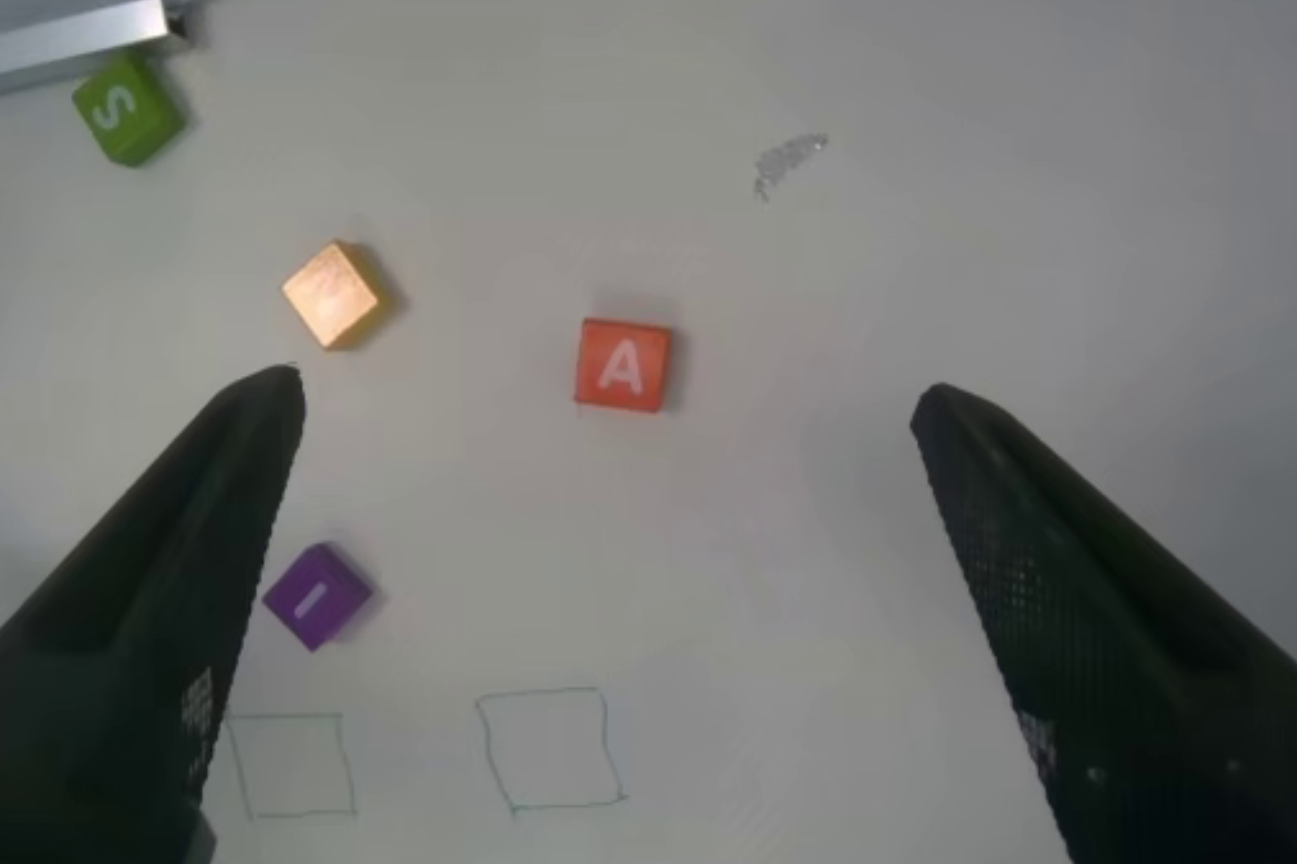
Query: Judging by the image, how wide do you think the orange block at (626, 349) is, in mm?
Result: Approx. 29 millimetres
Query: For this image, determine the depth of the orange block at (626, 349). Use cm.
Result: Approx. 28.8 centimetres
